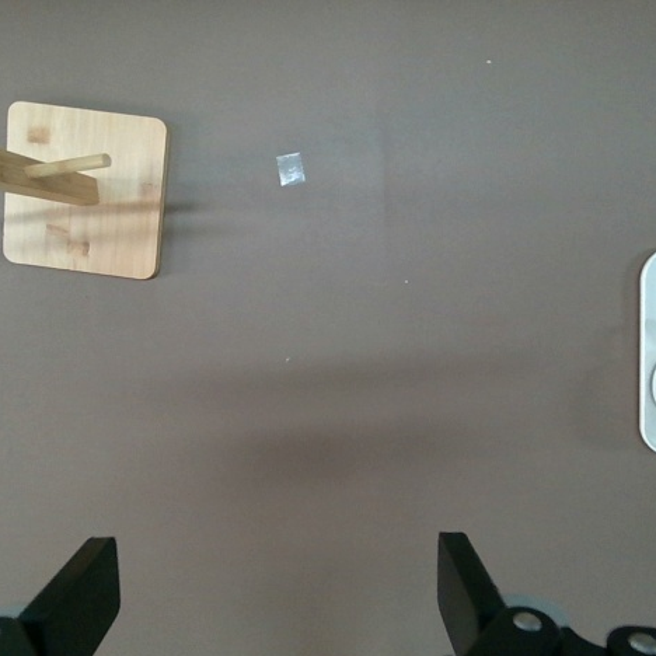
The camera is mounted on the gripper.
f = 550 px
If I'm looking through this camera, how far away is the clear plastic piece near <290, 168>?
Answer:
54.1 cm.
